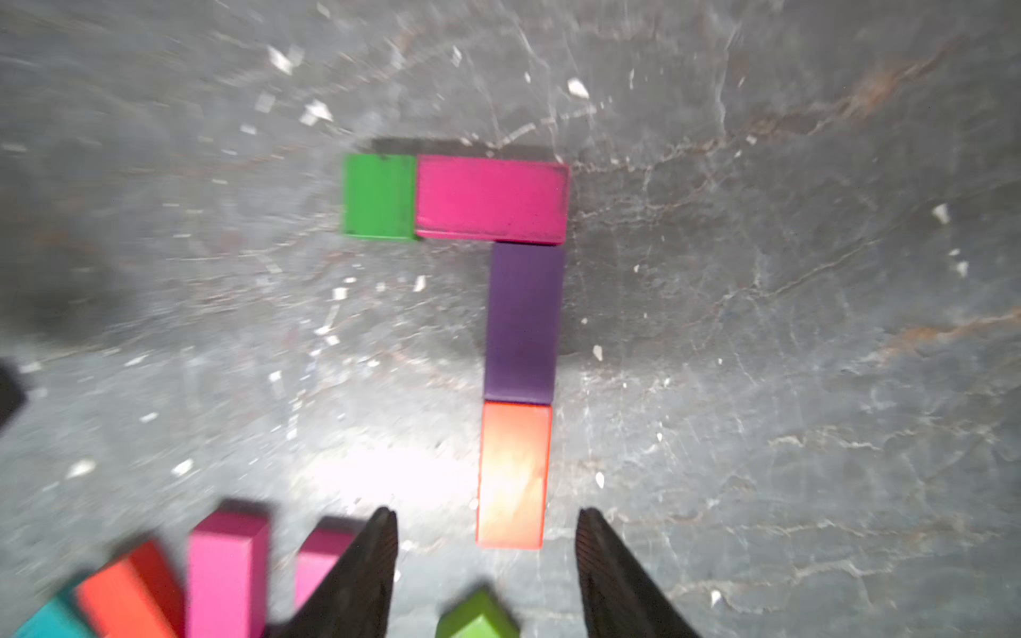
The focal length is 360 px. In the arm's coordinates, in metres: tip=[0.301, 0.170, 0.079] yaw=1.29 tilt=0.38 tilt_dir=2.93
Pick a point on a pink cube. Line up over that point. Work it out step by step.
Pink cube: pixel (324, 548)
Spot straight below the gripper: (498, 434)
Gap right in the image: about -0.079 m
Gap up in the image: about -0.053 m
Image right, in the arm's axes = (cos(yaw), sin(yaw)) = (cos(1.29), sin(1.29)) = (0.277, 0.961)
Image up, in the arm's axes = (-sin(yaw), cos(yaw)) = (-0.961, 0.277)
Move = gap right * image right + gap up * image up = -0.079 * (0.277, 0.961) + (-0.053) * (-0.961, 0.277) = (0.029, -0.091) m
Target = tip + move = (0.301, 0.170) + (0.029, -0.091) = (0.330, 0.079) m
Distance to move = sqrt(0.029^2 + (-0.091)^2) = 0.096 m
Already lined up (within 0.02 m)? 0.096 >= 0.02, so no
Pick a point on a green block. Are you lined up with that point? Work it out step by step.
Green block: pixel (381, 178)
Spot straight below the gripper: (498, 434)
Gap right in the image: about -0.048 m
Gap up in the image: about 0.099 m
Image right, in the arm's axes = (cos(yaw), sin(yaw)) = (cos(1.29), sin(1.29)) = (0.277, 0.961)
Image up, in the arm's axes = (-sin(yaw), cos(yaw)) = (-0.961, 0.277)
Move = gap right * image right + gap up * image up = -0.048 * (0.277, 0.961) + 0.099 * (-0.961, 0.277) = (-0.108, -0.019) m
Target = tip + move = (0.301, 0.170) + (-0.108, -0.019) = (0.193, 0.151) m
Distance to move = sqrt((-0.108)^2 + (-0.019)^2) = 0.110 m
Lined up (within 0.02 m)? 0.110 >= 0.02, so no
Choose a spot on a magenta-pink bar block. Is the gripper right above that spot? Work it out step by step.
Magenta-pink bar block: pixel (487, 200)
Spot straight below the gripper: (498, 434)
Gap right in the image: about -0.005 m
Gap up in the image: about 0.090 m
Image right, in the arm's axes = (cos(yaw), sin(yaw)) = (cos(1.29), sin(1.29)) = (0.277, 0.961)
Image up, in the arm's axes = (-sin(yaw), cos(yaw)) = (-0.961, 0.277)
Move = gap right * image right + gap up * image up = -0.005 * (0.277, 0.961) + 0.090 * (-0.961, 0.277) = (-0.088, 0.020) m
Target = tip + move = (0.301, 0.170) + (-0.088, 0.020) = (0.213, 0.190) m
Distance to move = sqrt((-0.088)^2 + 0.020^2) = 0.090 m
Lined up (within 0.02 m)? 0.090 >= 0.02, so no
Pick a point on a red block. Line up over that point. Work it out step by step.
Red block: pixel (129, 596)
Spot straight below the gripper: (498, 434)
Gap right in the image: about -0.172 m
Gap up in the image: about -0.077 m
Image right, in the arm's axes = (cos(yaw), sin(yaw)) = (cos(1.29), sin(1.29)) = (0.277, 0.961)
Image up, in the arm's axes = (-sin(yaw), cos(yaw)) = (-0.961, 0.277)
Move = gap right * image right + gap up * image up = -0.172 * (0.277, 0.961) + (-0.077) * (-0.961, 0.277) = (0.026, -0.187) m
Target = tip + move = (0.301, 0.170) + (0.026, -0.187) = (0.327, -0.017) m
Distance to move = sqrt(0.026^2 + (-0.187)^2) = 0.189 m
Already lined up (within 0.02 m)? 0.189 >= 0.02, so no
